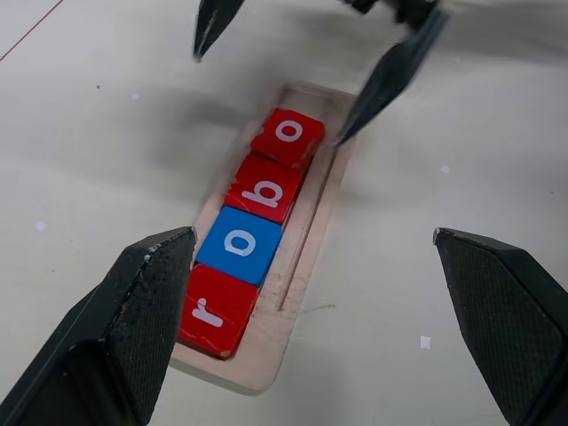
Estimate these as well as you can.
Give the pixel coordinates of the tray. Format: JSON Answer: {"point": [306, 223]}
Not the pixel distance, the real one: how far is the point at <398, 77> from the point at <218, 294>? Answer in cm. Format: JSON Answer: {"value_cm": 11.9}
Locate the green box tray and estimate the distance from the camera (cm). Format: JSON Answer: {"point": null, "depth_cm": null}
